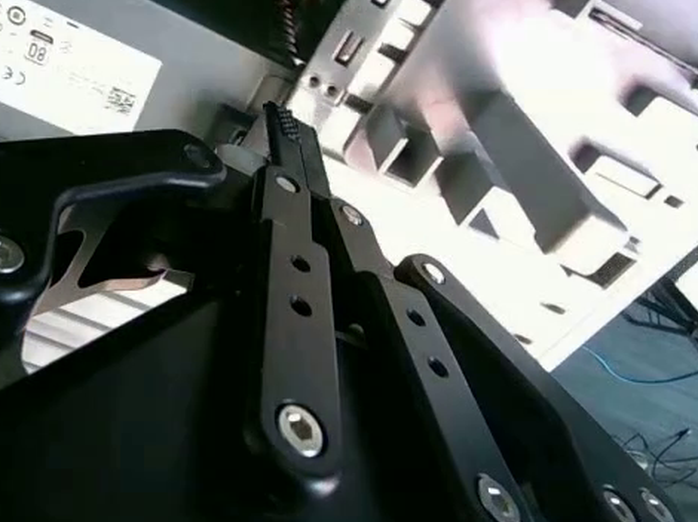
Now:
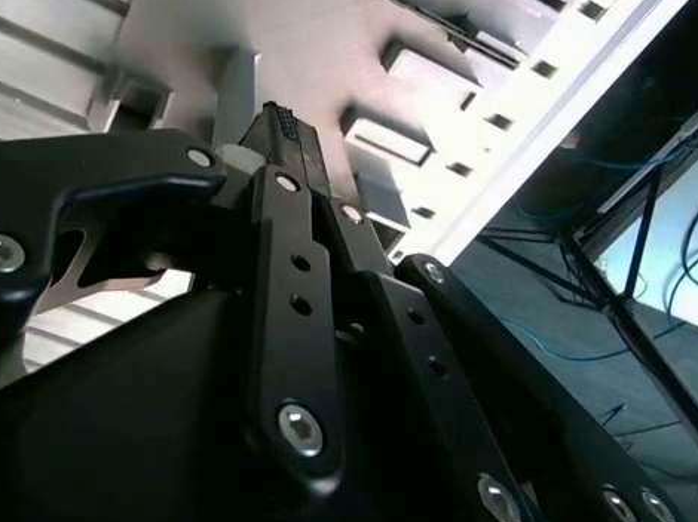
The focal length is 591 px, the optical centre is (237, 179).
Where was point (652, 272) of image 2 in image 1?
out of view
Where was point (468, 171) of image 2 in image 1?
[680, 203]
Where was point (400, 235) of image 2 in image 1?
[629, 261]
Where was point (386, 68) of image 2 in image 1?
[634, 113]
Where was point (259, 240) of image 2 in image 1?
on the gripper
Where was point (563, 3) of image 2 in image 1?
out of view
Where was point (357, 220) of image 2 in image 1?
on the gripper
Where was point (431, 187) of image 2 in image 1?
[644, 217]
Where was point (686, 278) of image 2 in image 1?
out of view
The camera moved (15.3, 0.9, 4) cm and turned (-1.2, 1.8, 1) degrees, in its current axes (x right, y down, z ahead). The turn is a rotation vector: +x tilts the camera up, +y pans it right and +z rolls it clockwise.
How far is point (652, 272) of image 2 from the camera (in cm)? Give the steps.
Match in image 1: out of view, so can't triangulate
Estimated depth ≈ 136.9 cm
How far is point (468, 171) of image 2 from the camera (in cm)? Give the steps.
Match in image 1: (680, 203)
Lens distortion: too large to triangulate
Estimated depth ≈ 38.8 cm
